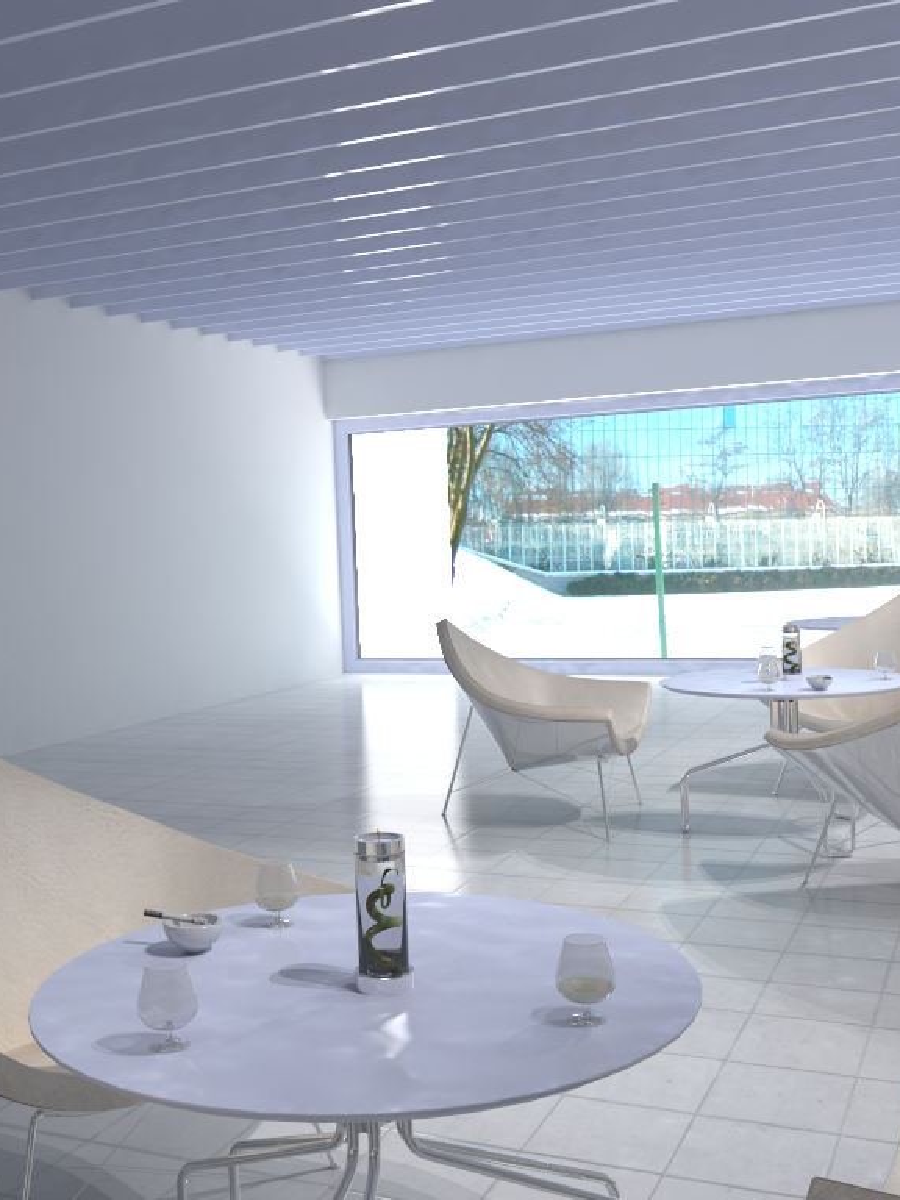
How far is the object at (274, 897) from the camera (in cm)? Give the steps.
Edge pixels: (281, 859), (274, 927)
Actual span ≈ 10.0 cm
Span in pixels = sqrt((281 - 274)^2 + (927 - 859)^2) = 68 px
Focal length ≈ 1390 px
Depth = focal length * actual span / span in pixels = 1390 * 10.0 / 68 = 204.4 cm
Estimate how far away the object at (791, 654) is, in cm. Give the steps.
Edge pixels: (791, 622), (791, 676)
Actual span ≈ 18.4 cm
Span in pixels = 676 - 622 = 54 px
Depth = focal length * actual span / span in pixels = 1390 * 18.4 / 54 = 473.6 cm
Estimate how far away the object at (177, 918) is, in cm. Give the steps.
Edge pixels: (143, 914), (210, 921)
Actual span ≈ 9.2 cm
Span in pixels = sqrt((210 - 143)^2 + (921 - 914)^2) = 67 px
Depth = focal length * actual span / span in pixels = 1390 * 9.2 / 67 = 190.9 cm
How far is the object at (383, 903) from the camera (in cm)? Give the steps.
Edge pixels: (382, 832), (385, 994)
Actual span ≈ 19.9 cm
Span in pixels = sqrt((385 - 382)^2 + (994 - 832)^2) = 162 px
Depth = focal length * actual span / span in pixels = 1390 * 19.9 / 162 = 170.7 cm
